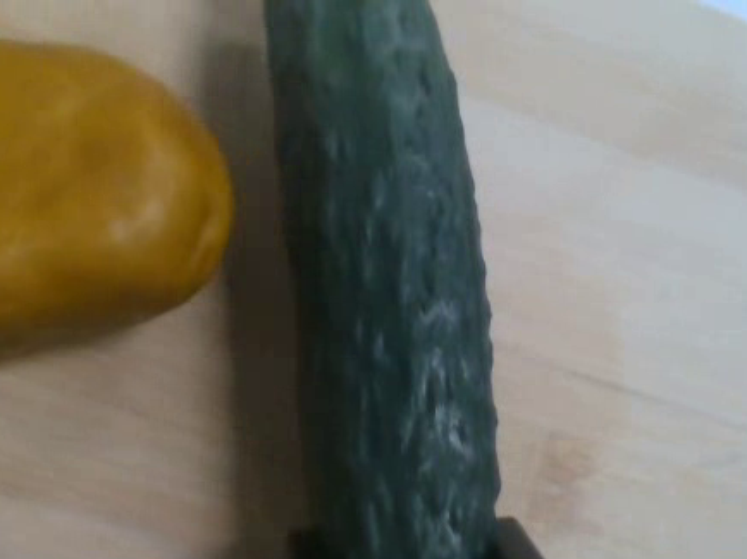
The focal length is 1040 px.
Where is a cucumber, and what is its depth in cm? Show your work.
Pixel: (381, 215)
Opposite edges: (299, 378), (491, 363)
Span in the image = √((491 − 299)² + (378 − 363)²) = 193 px
True span ≈ 3.2 cm
Depth = focal length × true span ÷ span in the image = 1040 × 3.2 ÷ 193 = 17.2 cm
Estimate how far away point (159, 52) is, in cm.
23.1
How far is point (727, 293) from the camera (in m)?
0.245
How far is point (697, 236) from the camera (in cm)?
24.6
